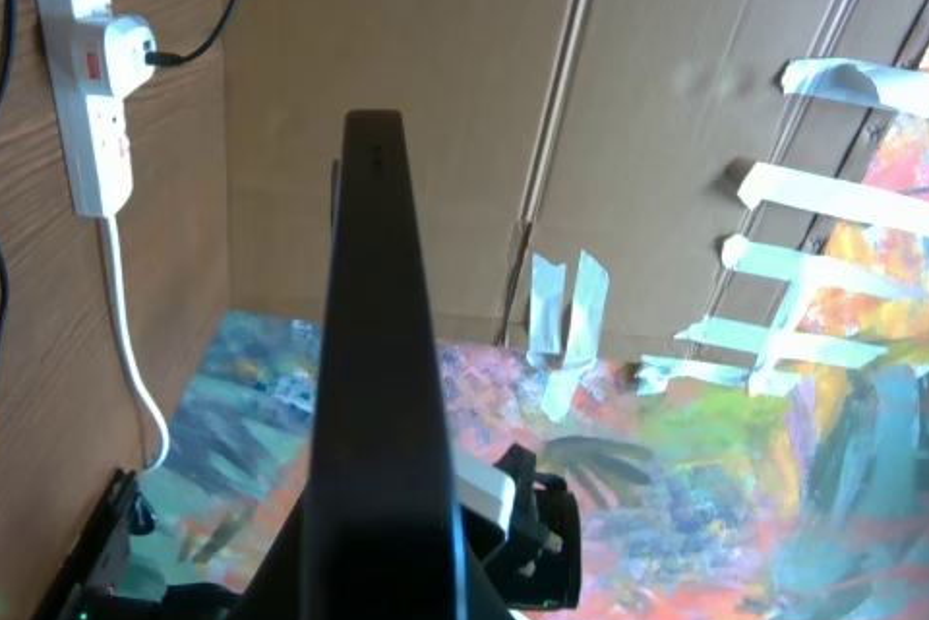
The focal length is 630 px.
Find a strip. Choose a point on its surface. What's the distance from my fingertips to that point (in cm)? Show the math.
Where the fingertips would meet: at (375, 505), depth ≈ 9.5 cm
Strip: at (722, 332), depth ≈ 94.2 cm
Ahead = object depth - fingertip depth = 94.2 - 9.5 = 84.7 cm
Right of the fingertips ≈ 51.5 cm
Down from the fingertips ≈ 4.1 cm
Straight-line distance = √(ahead² + right² + down²) = √(84.7² + 51.5² + 4.1²) = 99.2 cm
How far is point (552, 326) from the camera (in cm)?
96.0
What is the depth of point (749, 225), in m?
0.856
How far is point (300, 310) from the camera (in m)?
1.004
